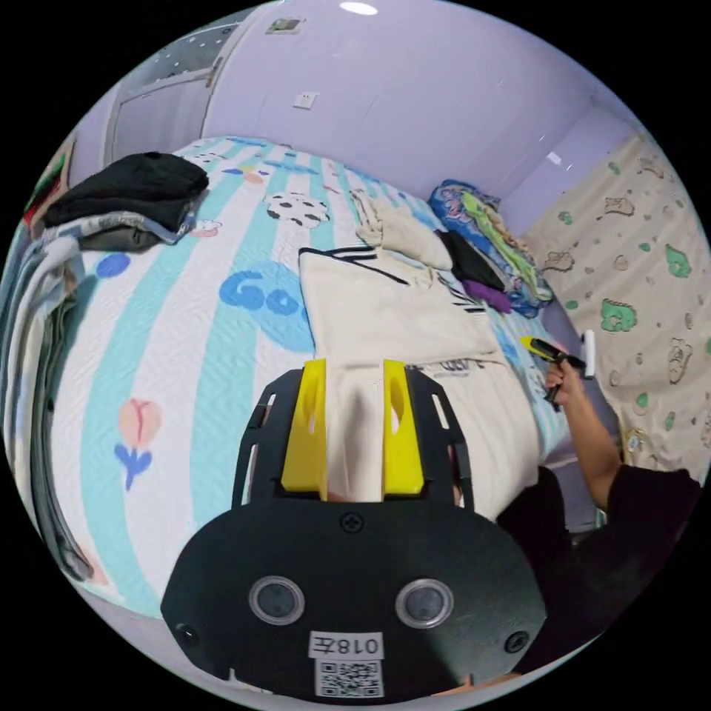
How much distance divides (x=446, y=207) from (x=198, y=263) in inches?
68.18

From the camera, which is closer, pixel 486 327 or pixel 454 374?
pixel 454 374

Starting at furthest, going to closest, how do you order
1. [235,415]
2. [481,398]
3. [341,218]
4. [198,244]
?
[341,218]
[481,398]
[198,244]
[235,415]

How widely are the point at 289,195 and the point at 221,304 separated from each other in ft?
1.913

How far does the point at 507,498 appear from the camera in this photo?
0.432 metres

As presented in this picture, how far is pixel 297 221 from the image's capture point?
539 mm

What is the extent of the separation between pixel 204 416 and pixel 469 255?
1201 millimetres

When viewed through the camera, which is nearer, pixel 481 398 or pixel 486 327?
pixel 481 398

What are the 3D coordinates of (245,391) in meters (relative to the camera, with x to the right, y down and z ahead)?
(-0.166, 0.043, 0.278)

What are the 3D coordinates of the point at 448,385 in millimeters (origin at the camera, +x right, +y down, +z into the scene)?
(214, 55, 469)

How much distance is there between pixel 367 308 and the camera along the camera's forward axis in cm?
48.8

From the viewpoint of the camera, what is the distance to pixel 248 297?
1.165 ft

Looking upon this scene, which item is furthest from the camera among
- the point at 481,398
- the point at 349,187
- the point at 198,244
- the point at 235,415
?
the point at 349,187

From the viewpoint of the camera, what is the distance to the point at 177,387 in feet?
0.732

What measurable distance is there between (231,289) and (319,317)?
0.186 m

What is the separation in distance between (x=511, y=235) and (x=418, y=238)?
1.180 meters

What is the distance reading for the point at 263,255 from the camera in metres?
0.421

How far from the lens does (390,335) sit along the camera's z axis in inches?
18.68

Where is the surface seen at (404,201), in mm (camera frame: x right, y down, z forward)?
(316, -1126, 1182)

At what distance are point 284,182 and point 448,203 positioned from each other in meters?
1.306

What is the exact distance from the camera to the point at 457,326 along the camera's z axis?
62.3cm

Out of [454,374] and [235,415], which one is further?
[454,374]

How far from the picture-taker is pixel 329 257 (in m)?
0.521
